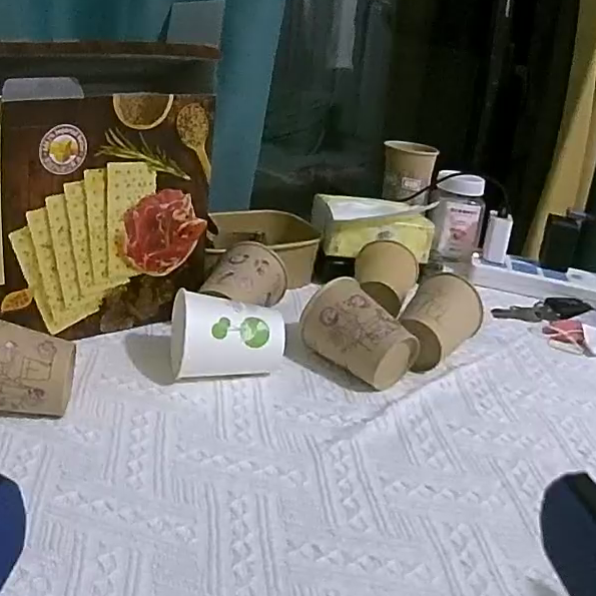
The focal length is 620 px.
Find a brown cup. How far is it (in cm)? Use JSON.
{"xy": [346, 324], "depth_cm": 50.9}
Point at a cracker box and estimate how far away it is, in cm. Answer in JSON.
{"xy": [34, 183], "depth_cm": 45.5}
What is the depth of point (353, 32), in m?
1.426
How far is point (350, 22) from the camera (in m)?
1.425
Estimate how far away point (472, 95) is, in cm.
126.6
